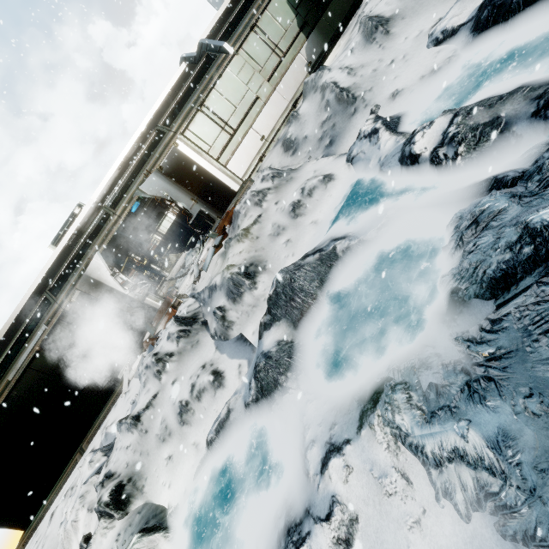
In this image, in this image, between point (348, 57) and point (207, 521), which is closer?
point (207, 521)

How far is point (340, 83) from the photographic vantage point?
7.39 meters

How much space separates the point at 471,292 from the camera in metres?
2.43

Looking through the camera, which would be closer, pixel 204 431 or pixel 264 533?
pixel 264 533

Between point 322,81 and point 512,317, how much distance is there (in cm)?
872

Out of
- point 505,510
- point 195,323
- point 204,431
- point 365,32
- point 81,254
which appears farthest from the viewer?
point 81,254

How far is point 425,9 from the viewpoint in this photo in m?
6.55

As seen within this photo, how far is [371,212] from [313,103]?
558 cm

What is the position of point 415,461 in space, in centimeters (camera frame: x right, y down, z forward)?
(111, 146, 215)

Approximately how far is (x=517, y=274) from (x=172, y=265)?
1707cm

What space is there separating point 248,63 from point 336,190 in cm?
755

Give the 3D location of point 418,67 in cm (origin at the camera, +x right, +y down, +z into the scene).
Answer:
(302, -436, 577)

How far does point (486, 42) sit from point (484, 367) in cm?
545

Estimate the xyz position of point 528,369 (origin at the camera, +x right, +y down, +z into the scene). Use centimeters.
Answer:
(167, 62, 180)

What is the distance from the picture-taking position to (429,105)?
16.6ft

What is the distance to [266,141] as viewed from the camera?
1066 centimetres

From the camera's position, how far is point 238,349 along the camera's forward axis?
18.2 ft

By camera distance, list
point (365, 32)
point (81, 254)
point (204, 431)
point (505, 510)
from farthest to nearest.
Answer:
point (81, 254)
point (365, 32)
point (204, 431)
point (505, 510)

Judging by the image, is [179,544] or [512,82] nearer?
[512,82]

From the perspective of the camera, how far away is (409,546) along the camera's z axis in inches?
76.2

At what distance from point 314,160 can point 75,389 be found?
10726 mm

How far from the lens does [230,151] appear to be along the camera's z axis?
33.5 feet

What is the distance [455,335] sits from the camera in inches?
96.0
